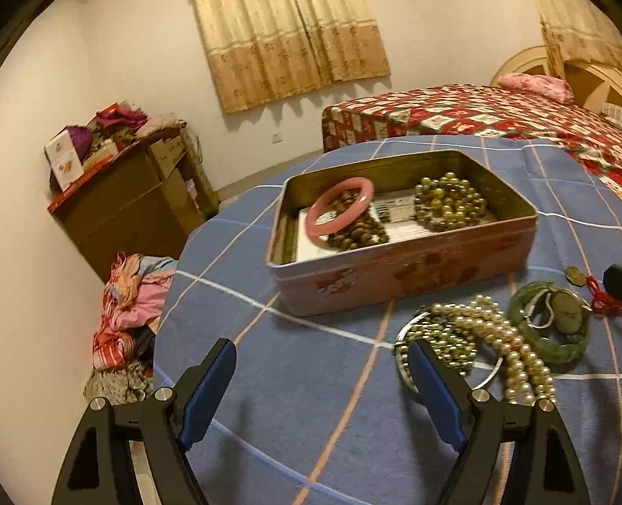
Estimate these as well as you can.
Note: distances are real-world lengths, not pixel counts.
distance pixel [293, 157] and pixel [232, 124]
63.8cm
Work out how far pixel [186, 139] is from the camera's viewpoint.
160.3cm
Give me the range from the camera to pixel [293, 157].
222.0cm
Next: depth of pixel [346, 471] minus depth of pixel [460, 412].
2.9cm
